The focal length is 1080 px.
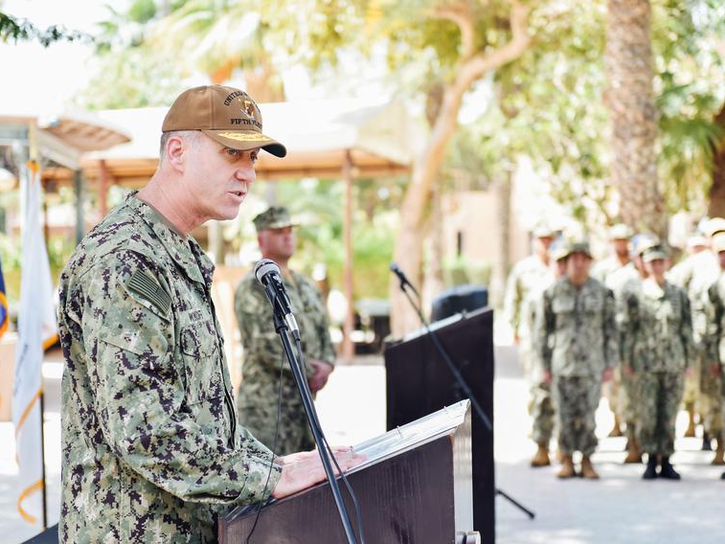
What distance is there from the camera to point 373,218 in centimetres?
4903

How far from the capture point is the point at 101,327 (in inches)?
95.1

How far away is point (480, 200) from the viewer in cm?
6288

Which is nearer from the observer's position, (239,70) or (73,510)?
(73,510)

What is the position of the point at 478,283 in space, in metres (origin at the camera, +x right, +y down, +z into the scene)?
(4.70, 0.45, 43.63)

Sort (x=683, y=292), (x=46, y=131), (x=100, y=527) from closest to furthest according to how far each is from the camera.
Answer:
1. (x=100, y=527)
2. (x=46, y=131)
3. (x=683, y=292)

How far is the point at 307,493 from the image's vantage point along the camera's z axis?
257cm

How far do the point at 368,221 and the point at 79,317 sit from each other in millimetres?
44820

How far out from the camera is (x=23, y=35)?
5997mm

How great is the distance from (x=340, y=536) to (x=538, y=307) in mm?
7186

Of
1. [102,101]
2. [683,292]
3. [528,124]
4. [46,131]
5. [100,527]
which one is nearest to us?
[100,527]

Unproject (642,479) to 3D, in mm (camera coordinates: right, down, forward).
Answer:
(2399, 1779, 9238)

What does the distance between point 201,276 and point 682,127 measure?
13.7 m

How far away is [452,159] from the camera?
40786 mm

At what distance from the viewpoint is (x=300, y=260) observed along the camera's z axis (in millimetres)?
35997

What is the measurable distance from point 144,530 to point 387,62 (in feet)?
59.3

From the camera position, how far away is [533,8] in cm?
1783

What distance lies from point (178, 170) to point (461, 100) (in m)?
16.4

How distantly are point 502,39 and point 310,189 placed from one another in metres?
29.1

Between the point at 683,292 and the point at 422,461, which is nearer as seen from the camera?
the point at 422,461

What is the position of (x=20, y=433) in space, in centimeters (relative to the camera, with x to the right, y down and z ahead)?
(-201, 95, 631)

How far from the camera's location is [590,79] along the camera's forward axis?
21.5 meters

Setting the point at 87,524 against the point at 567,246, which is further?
the point at 567,246
